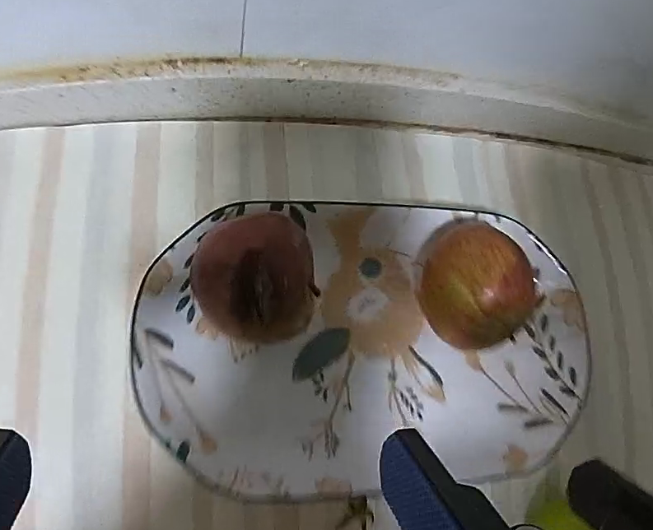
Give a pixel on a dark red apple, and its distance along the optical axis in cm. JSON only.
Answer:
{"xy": [254, 276], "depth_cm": 21.4}

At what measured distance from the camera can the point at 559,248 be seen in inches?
13.39

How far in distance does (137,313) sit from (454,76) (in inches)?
9.69

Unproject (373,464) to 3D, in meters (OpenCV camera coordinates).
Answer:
(0.029, 0.105, 0.256)

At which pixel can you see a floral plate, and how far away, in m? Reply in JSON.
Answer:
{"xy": [365, 444], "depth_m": 0.258}

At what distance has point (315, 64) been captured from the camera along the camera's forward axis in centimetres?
29.0

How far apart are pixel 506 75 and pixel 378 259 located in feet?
0.52

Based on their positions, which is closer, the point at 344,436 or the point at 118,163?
the point at 344,436

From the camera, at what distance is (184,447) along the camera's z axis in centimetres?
22.0

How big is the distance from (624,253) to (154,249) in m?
0.35

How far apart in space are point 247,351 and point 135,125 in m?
0.16

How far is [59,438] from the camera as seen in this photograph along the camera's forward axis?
22.8cm

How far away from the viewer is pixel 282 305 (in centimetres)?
21.7

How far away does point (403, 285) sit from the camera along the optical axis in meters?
0.29

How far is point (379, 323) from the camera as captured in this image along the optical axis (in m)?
0.28

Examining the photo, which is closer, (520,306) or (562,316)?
(520,306)

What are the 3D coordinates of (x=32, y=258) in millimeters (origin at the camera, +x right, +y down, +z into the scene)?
(-167, -5, 255)

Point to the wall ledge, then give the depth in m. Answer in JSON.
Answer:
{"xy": [200, 99], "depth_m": 0.291}

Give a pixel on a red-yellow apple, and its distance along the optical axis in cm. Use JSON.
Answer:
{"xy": [478, 284], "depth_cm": 24.0}

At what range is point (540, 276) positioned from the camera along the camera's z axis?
0.31m

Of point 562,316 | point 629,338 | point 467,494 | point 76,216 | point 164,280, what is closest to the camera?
point 467,494
